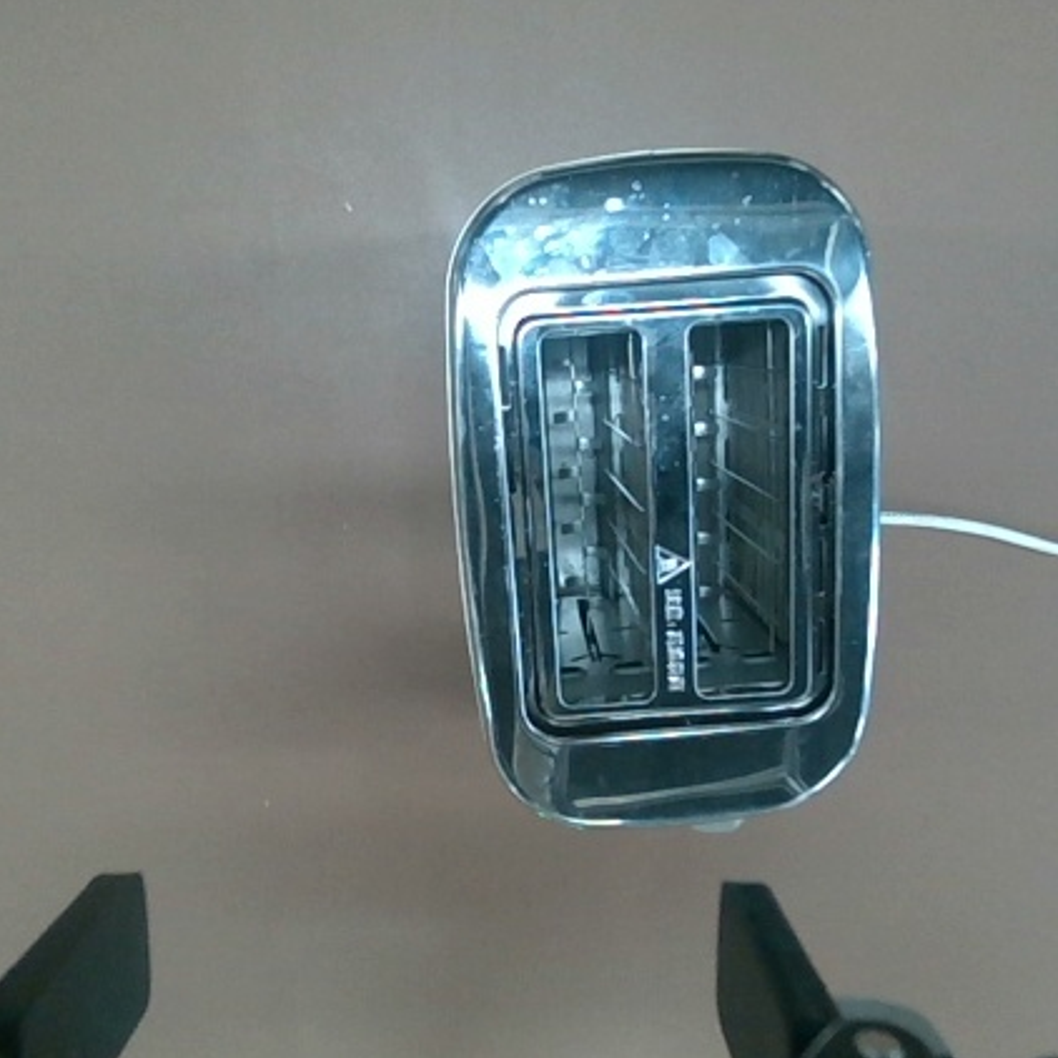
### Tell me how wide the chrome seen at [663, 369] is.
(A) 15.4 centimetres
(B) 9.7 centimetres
(A)

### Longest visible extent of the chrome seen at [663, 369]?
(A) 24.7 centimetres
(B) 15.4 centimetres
(A)

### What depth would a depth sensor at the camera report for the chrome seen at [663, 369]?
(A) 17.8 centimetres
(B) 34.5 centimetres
(B)

